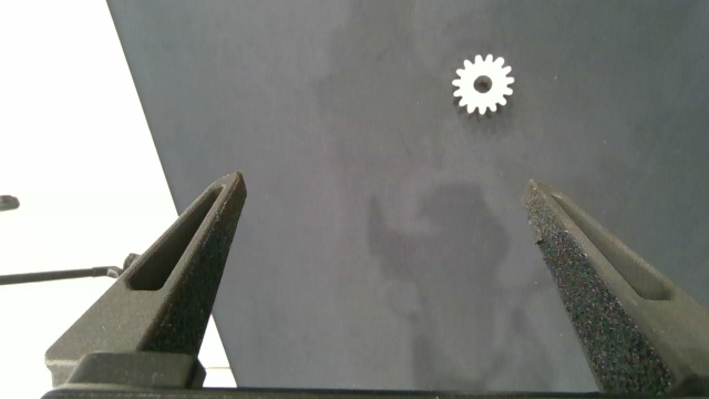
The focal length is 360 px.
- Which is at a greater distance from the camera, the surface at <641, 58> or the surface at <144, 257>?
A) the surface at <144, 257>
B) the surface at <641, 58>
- B
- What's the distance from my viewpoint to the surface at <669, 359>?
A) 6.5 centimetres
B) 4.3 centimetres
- A
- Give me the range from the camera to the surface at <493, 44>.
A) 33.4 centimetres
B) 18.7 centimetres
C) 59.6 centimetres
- A
